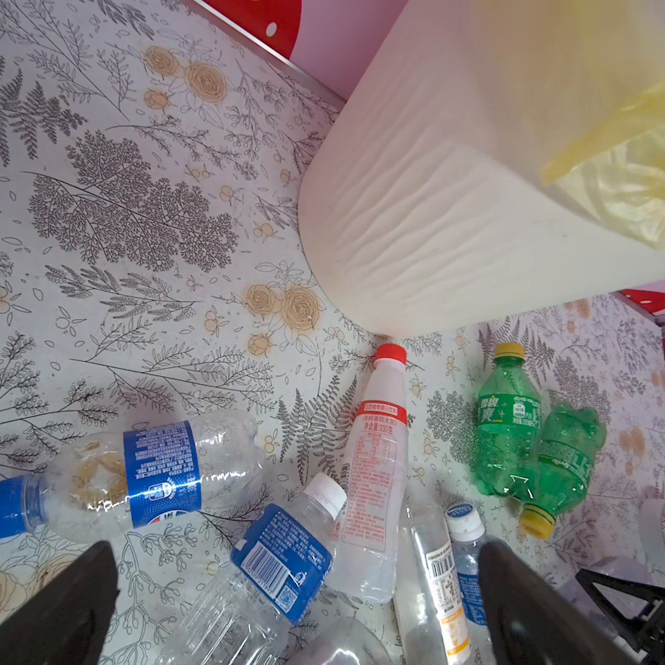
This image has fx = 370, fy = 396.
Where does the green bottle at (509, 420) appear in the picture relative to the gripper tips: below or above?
Above.
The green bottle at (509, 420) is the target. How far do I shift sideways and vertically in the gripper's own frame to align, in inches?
Right: 8.8in / down: 5.9in.
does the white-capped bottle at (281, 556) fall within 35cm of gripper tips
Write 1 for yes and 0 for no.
1
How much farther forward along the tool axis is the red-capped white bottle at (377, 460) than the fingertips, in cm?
17.2cm.
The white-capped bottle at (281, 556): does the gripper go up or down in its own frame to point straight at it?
Down.
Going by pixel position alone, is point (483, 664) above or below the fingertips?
Below.
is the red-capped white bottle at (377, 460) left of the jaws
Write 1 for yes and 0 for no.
0
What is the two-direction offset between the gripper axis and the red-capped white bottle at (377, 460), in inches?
Right: 2.6in / down: 4.9in.
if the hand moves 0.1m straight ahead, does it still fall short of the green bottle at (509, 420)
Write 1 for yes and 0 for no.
1
